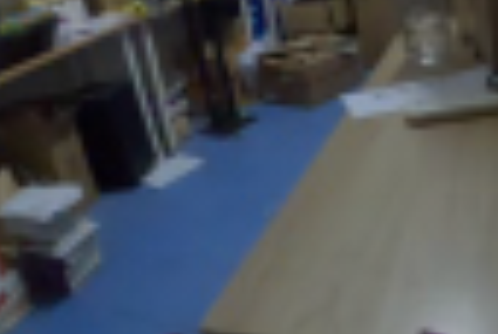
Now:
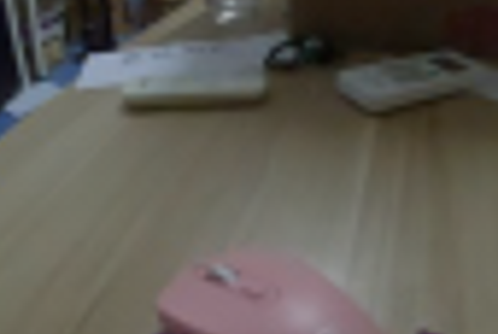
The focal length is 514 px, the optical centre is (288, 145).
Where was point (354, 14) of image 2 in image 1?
out of view
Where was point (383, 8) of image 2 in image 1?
out of view
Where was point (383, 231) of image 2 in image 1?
out of view
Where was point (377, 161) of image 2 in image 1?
out of view
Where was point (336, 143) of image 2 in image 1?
out of view
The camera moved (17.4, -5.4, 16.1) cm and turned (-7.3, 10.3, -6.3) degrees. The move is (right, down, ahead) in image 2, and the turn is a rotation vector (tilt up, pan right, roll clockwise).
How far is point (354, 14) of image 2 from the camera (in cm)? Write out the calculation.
Match in image 1: out of view, so can't triangulate
Depth by eye: about 50.0 cm
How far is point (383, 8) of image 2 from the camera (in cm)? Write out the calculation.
Match in image 1: out of view, so can't triangulate
Depth by eye: about 49.3 cm
